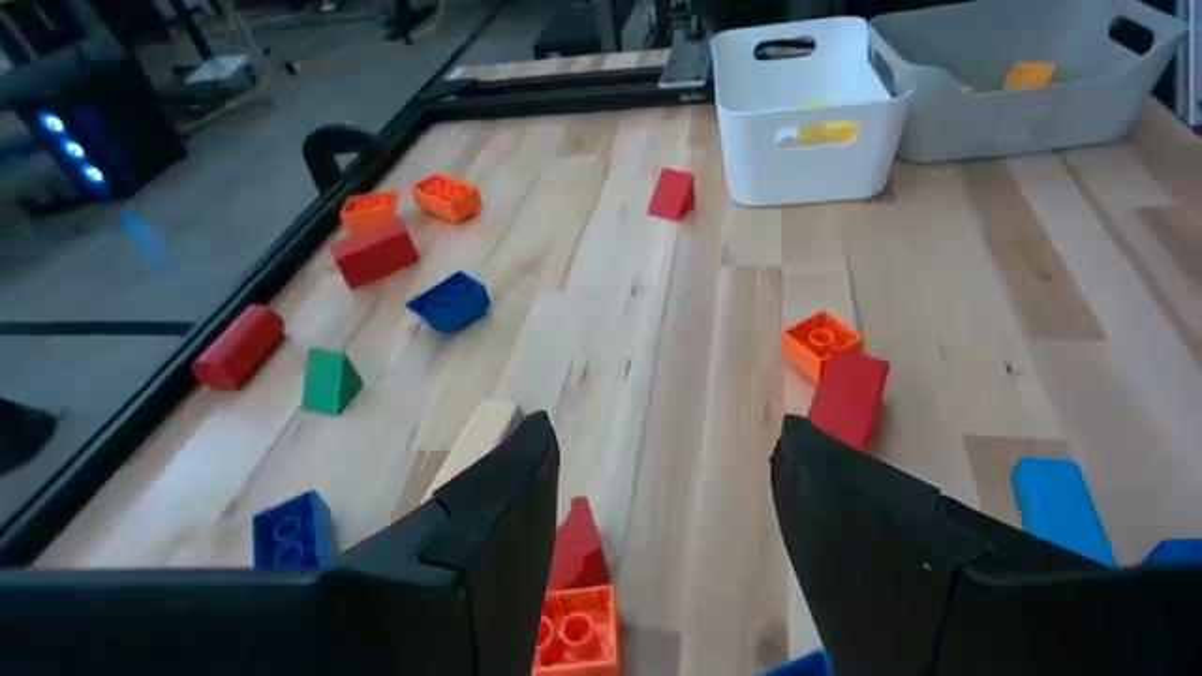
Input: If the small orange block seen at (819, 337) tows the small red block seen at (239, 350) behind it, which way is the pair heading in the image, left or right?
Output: Right
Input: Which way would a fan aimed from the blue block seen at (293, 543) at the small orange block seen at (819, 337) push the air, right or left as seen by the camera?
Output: Right
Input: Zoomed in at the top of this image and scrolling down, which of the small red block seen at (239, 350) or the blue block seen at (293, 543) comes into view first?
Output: The small red block
